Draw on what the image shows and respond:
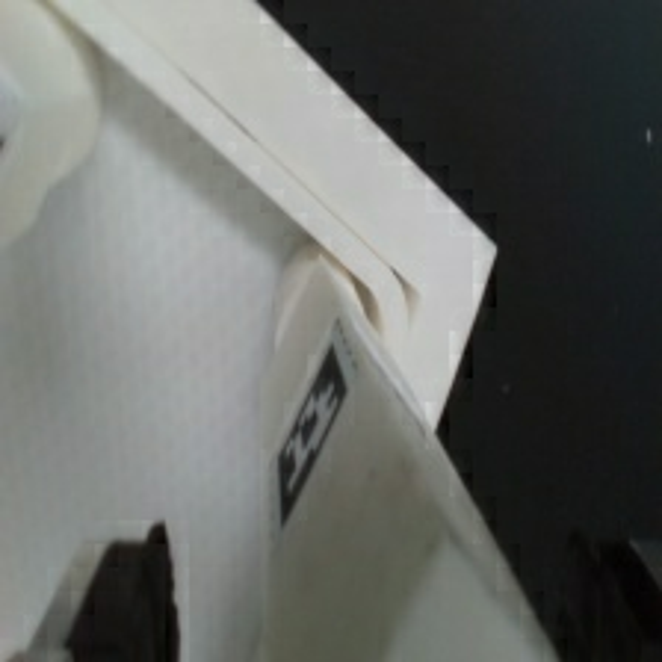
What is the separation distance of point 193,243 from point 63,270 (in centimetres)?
4.6

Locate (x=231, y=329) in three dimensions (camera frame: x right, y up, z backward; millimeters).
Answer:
(-40, -1, -182)

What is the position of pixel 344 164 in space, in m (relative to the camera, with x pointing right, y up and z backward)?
(0.003, 0.029, -0.151)

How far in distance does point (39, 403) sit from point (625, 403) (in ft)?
0.81

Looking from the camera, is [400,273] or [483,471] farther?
[483,471]

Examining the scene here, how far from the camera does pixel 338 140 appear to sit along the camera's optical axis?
0.15m

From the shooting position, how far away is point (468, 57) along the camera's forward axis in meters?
0.18

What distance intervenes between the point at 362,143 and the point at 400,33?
39 mm

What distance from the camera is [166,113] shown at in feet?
0.54

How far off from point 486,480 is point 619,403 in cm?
6.5

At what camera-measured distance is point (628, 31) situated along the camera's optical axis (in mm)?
185

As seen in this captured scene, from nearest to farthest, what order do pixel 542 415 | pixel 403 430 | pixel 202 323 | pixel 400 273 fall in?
1. pixel 403 430
2. pixel 400 273
3. pixel 202 323
4. pixel 542 415

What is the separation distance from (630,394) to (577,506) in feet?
0.12

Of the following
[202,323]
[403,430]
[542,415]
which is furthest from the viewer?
[542,415]

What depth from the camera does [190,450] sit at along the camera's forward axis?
188 mm

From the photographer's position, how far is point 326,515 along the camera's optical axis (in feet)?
0.26

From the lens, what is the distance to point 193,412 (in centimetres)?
18.5

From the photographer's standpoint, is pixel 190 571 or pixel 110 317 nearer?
pixel 110 317

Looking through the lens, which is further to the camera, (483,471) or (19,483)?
(483,471)

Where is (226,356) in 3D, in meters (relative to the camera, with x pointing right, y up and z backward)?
(-0.043, -0.007, -0.183)

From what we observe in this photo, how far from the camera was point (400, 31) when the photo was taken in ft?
0.57

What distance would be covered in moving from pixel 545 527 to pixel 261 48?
0.18 m

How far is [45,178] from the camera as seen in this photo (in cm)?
13.5
